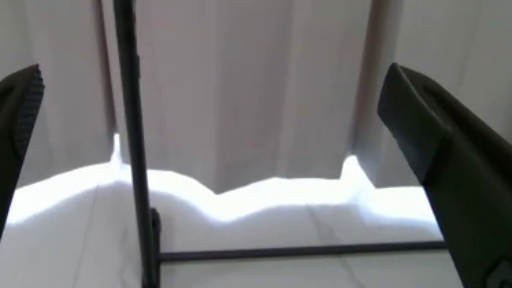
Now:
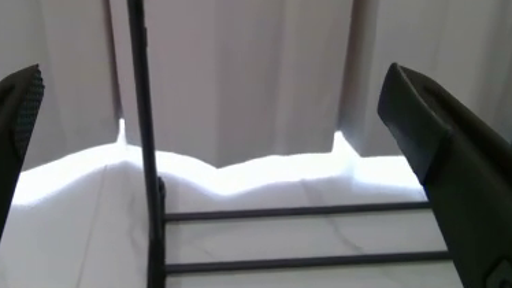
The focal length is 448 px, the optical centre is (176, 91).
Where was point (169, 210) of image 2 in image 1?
[164, 249]
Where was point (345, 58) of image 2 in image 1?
[360, 79]
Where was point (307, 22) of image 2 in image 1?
[319, 41]
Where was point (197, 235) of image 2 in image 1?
[196, 277]
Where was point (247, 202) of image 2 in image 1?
[251, 239]
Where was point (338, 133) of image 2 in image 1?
[351, 158]
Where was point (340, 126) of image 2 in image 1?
[353, 150]
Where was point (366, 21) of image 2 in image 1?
[384, 40]
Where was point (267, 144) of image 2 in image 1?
[270, 166]
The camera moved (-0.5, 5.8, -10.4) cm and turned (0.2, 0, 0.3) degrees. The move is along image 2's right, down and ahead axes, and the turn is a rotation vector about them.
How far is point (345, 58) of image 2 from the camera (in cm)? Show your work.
Match in image 1: (360, 79)
Lens distortion: small
Without the rotation = (360, 79) rotated by (-0.2, 0, -0.3) degrees = (360, 80)
Parallax in y = 80 - 58 = 22 px
Pixels from centre = 80 - 91 = -11 px
Depth = (focal length * move down - pixels from centre * move ahead) / parallax = (448 * 5.8 - (-11) * (-10.4)) / 22 = (2598.4 - 114.4) / 22 = 2484 / 22 = 112.9 cm
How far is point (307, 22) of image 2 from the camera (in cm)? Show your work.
Match in image 1: (319, 41)
Lens distortion: small
Without the rotation = (319, 41) rotated by (-0.2, 0, -0.3) degrees = (319, 42)
Parallax in y = 42 - 22 = 20 px
Pixels from centre = 42 - 91 = -49 px
Depth = (focal length * move down - pixels from centre * move ahead) / parallax = (448 * 5.8 - (-49) * (-10.4)) / 20 = (2598.4 - 509.6) / 20 = 2088.8 / 20 = 104.4 cm
